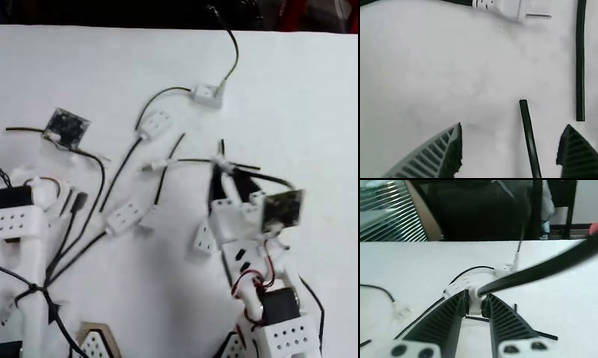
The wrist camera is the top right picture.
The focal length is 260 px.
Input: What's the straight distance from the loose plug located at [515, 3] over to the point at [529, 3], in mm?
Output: Somewhere around 10 millimetres.
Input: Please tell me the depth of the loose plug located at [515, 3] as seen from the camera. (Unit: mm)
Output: 170 millimetres from the camera.
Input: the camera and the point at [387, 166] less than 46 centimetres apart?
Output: yep
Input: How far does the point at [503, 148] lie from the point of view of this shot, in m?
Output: That's 0.182 metres.
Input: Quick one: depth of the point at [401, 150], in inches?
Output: Approximately 7.9 inches.
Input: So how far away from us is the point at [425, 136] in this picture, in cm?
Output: I'd estimate 19.7 centimetres.
